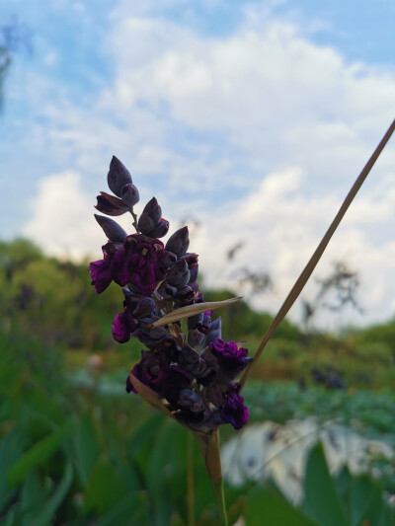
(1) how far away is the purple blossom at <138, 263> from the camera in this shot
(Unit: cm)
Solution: 22.9
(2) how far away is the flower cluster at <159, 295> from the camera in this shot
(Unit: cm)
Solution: 23.8
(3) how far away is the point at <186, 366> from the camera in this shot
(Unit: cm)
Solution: 23.1
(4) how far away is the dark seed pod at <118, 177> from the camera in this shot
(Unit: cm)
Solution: 23.7
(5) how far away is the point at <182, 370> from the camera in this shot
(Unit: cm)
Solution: 22.9
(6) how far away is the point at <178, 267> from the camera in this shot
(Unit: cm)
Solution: 23.1
